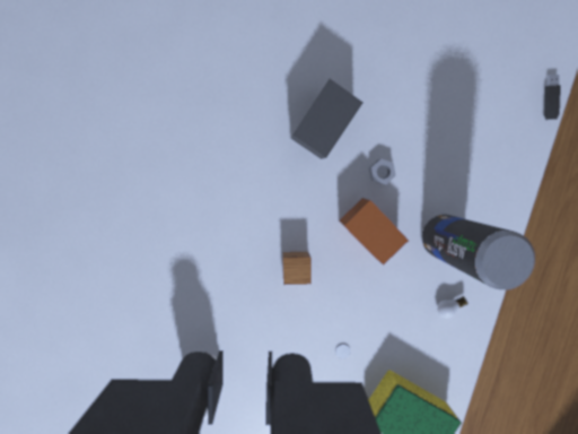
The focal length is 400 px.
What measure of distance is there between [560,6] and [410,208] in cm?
28.1

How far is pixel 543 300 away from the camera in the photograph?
3.905ft

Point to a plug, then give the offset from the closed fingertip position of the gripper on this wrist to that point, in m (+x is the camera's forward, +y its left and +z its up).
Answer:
(552, 97), offset (0.323, -0.315, 0.185)

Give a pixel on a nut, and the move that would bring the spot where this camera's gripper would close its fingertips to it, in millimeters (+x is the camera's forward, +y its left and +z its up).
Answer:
(387,166), offset (323, -127, 107)

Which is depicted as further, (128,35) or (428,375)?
(428,375)

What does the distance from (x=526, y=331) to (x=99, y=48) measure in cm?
131.2

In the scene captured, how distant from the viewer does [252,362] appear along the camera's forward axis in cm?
48.3

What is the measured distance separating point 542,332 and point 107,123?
131.2 centimetres

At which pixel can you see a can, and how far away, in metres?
[480, 250], 0.343 metres

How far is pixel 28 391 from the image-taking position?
0.475 metres

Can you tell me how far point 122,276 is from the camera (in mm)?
464

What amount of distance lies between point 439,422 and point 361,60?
423mm

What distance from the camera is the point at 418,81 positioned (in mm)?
452

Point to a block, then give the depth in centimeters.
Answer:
(326, 120), 40.5 centimeters

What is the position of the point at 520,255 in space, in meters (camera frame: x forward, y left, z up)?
(0.342, -0.200, -0.034)

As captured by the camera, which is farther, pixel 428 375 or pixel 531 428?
pixel 531 428

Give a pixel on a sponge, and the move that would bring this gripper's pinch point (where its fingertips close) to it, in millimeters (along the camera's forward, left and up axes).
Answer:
(410, 408), offset (325, -153, -170)

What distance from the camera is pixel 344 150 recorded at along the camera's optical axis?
45.8 centimetres

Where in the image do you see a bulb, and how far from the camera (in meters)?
[450,306], 0.466 meters

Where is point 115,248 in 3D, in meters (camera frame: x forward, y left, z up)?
(0.460, 0.200, -0.036)

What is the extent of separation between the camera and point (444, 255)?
0.413 m

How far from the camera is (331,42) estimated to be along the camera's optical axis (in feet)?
1.454
